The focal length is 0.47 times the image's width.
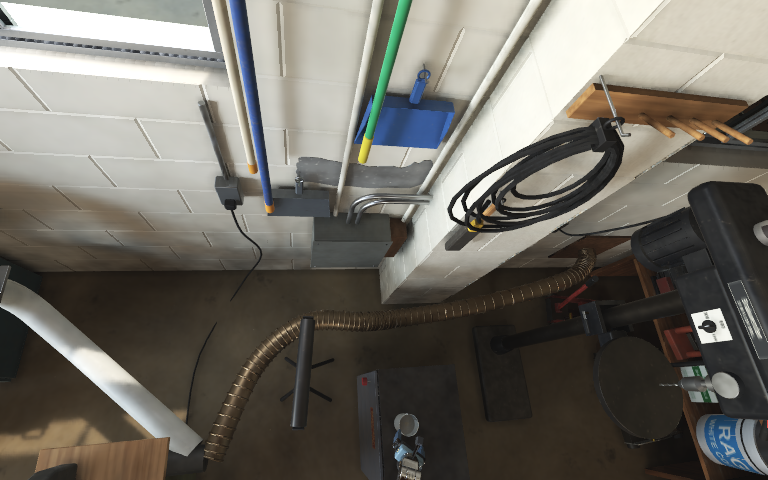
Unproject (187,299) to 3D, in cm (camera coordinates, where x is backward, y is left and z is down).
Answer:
(-219.2, 114.9, 34.8)

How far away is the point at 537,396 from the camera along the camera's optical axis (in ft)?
7.89

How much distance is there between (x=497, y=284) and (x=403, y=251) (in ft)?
3.42

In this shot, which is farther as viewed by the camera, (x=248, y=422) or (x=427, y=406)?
(x=248, y=422)

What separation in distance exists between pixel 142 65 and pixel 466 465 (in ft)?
6.00

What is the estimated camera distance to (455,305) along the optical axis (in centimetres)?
205.4

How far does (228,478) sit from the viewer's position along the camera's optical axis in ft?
6.29

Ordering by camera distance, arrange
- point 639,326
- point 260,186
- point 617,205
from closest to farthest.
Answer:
point 260,186 < point 617,205 < point 639,326

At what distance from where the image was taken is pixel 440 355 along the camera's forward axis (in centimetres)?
237.6

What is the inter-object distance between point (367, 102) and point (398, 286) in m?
1.17

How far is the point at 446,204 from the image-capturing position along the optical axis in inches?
53.46

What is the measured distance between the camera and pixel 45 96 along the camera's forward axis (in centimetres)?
93.7

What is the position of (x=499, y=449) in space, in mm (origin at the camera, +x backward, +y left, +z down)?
(-2238, -690, 1251)

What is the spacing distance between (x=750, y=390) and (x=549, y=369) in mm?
1560

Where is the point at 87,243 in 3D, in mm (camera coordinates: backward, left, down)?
(-1783, 1410, 17)

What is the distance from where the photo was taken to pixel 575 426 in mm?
2384

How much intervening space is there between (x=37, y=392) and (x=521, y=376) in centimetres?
266.0

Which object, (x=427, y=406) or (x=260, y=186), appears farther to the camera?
(x=427, y=406)

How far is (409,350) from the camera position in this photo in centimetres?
234.7

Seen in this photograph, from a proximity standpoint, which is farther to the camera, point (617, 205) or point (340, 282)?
point (340, 282)

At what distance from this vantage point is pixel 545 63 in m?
0.81

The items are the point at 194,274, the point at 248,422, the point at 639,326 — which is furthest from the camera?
the point at 639,326

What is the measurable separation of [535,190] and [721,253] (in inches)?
21.04
